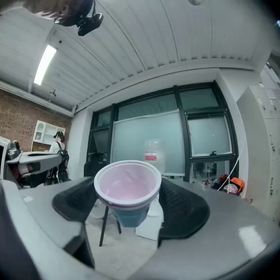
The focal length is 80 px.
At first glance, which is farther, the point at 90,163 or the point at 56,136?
the point at 56,136

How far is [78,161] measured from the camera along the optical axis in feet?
6.489

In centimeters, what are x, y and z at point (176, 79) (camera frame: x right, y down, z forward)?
(77.7, -122.1, 140.9)

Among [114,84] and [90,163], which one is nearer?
[90,163]

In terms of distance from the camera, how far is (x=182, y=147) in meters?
1.422

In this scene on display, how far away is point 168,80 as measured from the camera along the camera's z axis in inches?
57.70

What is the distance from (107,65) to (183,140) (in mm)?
2091

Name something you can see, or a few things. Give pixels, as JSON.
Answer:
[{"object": "cup", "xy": [127, 189]}]

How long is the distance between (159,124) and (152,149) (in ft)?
2.853

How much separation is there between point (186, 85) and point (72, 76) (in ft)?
8.720

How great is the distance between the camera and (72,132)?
8.049 ft

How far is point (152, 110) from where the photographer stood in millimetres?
1871

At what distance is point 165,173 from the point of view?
1444 millimetres

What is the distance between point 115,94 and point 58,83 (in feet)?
5.567

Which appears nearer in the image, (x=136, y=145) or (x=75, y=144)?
(x=136, y=145)

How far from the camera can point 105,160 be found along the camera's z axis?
1913 millimetres

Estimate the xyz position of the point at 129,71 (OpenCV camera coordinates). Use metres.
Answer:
(-0.190, -1.512, 1.504)

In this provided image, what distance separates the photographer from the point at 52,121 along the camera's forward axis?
1951 millimetres
